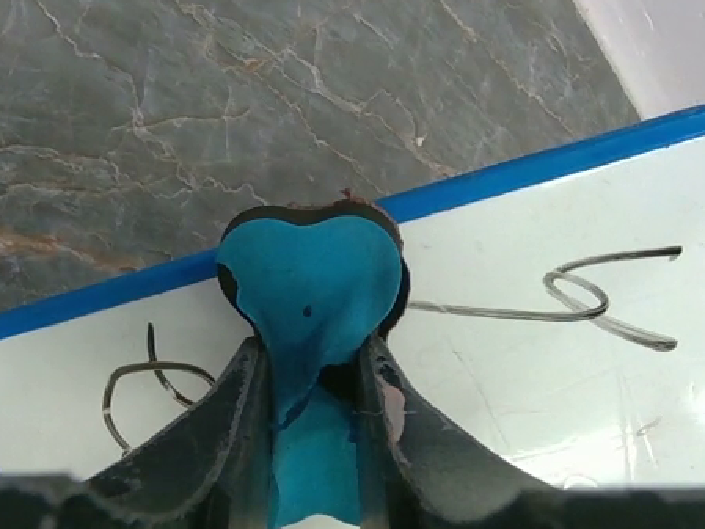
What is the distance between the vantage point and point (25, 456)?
0.18 m

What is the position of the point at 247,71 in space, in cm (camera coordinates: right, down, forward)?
(-3.9, -7.2, 25.1)

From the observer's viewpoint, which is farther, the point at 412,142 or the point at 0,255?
the point at 412,142

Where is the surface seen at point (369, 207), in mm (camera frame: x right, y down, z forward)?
(3, -11, 131)

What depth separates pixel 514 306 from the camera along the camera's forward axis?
16.3 cm

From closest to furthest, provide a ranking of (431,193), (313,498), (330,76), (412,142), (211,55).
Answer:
(313,498) → (431,193) → (211,55) → (330,76) → (412,142)

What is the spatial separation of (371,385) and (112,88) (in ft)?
0.50

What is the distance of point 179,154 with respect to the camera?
0.23 m

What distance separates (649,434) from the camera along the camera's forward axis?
0.559 ft

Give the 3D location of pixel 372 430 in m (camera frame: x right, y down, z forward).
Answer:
(0.003, 0.024, 0.097)

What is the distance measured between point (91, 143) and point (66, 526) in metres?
0.20

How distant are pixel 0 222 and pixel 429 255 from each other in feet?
0.42

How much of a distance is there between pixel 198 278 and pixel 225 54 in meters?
0.12

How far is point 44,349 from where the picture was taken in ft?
0.55

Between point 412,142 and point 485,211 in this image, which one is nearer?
point 485,211

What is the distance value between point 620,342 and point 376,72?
0.17m

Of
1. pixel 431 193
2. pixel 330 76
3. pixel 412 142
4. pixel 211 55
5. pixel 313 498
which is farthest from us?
pixel 412 142

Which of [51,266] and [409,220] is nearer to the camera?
[409,220]

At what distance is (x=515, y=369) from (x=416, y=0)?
0.20m

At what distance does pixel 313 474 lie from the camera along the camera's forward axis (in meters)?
0.13

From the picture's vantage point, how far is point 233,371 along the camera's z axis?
122 mm

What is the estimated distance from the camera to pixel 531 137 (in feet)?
1.22

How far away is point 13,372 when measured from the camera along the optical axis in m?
0.17
